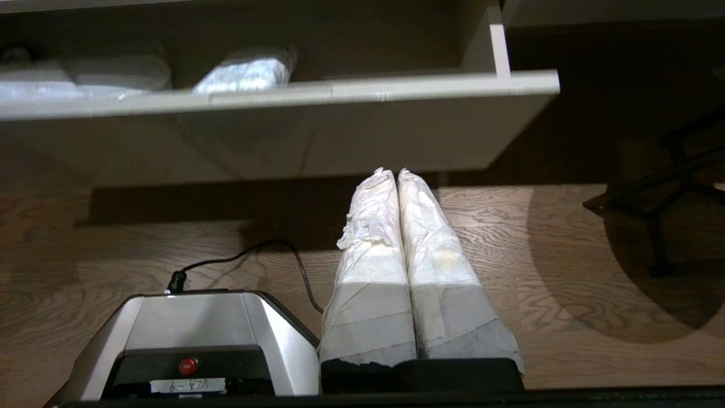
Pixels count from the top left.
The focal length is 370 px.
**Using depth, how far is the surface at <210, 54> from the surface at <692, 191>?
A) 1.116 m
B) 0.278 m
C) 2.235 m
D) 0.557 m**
A

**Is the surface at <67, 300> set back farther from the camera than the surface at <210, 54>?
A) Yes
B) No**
A

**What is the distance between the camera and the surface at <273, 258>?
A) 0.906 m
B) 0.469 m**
A

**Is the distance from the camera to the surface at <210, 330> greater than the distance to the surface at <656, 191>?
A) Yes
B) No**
B

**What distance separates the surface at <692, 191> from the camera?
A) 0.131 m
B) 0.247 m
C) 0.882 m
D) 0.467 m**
C

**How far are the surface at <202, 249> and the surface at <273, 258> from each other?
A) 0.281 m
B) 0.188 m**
B

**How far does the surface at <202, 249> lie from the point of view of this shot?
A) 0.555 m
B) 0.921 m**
B

